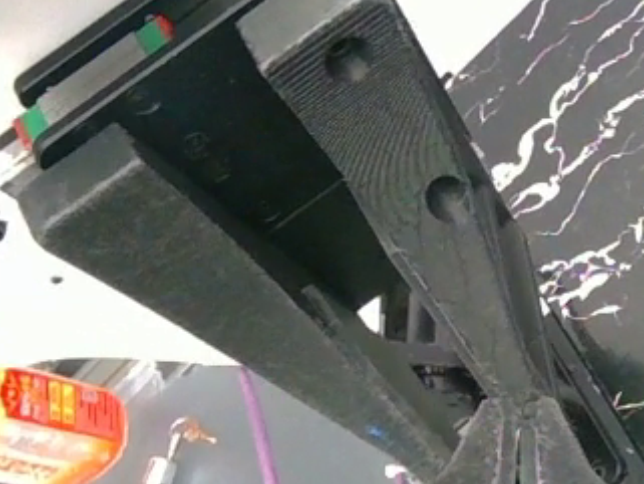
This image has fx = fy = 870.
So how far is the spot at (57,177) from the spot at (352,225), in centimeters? 6.3 cm
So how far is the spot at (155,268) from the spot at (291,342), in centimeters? 2.8 cm
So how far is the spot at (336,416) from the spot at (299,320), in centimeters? 2.3 cm
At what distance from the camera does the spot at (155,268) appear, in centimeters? 15.3 cm
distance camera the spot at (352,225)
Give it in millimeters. 190 mm
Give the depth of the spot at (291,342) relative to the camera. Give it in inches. 6.5 in
